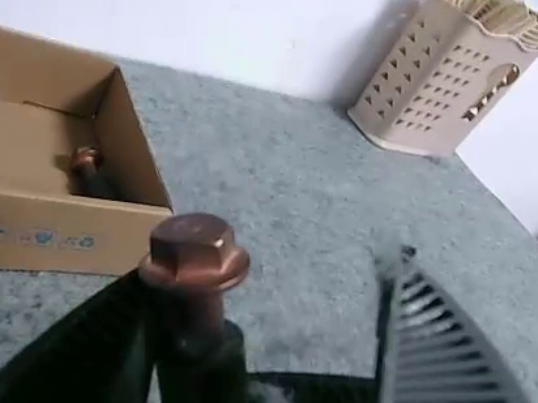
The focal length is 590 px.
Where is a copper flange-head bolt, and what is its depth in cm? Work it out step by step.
Pixel: (195, 261)
Edges: (169, 328), (214, 215)
Apparent size = sqrt((214 - 169)**2 + (328 - 215)**2) = 122 px
Real size ~ 2.3 cm
Distance = focal length * real size / apparent size = 590 * 2.3 / 122 = 11.1 cm
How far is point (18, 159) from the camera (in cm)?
35.1
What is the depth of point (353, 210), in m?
0.493
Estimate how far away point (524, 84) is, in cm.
73.2
